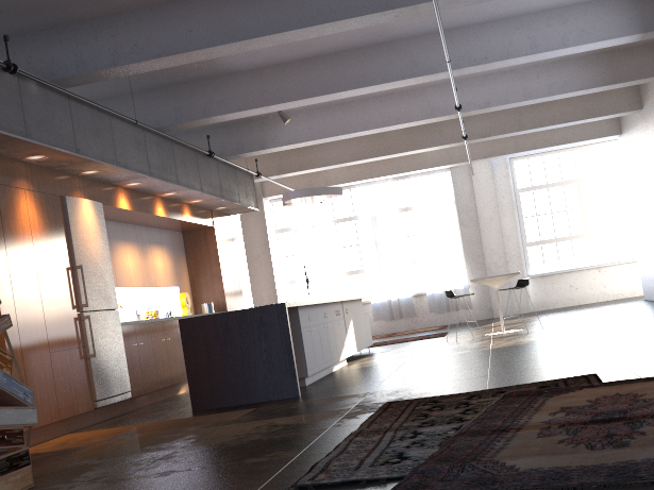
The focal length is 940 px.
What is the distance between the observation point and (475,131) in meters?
17.3

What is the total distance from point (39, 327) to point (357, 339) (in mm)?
6396

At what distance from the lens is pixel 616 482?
3.49 m

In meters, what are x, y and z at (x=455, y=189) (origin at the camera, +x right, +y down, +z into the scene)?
(3.11, -1.33, 22.88)

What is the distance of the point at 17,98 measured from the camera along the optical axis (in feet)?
27.5

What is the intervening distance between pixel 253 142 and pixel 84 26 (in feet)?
19.1

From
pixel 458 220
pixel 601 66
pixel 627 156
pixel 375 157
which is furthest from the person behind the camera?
pixel 458 220

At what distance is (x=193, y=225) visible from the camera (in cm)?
1478

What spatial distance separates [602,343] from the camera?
33.2 feet

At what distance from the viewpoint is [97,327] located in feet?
33.3

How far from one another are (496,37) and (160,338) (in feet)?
18.4

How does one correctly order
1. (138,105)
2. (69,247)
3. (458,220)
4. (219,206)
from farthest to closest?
1. (458,220)
2. (219,206)
3. (138,105)
4. (69,247)

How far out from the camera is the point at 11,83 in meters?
8.31

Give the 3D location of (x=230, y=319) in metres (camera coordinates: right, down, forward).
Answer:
(-0.98, 0.76, 9.57)

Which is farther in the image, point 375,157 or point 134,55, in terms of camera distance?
point 375,157

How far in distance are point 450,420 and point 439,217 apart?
17.2 meters

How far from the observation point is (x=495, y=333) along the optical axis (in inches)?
613

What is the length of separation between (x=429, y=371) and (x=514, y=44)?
4.19m

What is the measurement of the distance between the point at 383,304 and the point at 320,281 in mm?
1693

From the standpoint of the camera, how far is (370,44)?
1174 centimetres

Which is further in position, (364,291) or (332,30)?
(364,291)

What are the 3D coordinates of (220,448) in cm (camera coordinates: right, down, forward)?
(-73, 139, 640)

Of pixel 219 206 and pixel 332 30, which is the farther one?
pixel 219 206
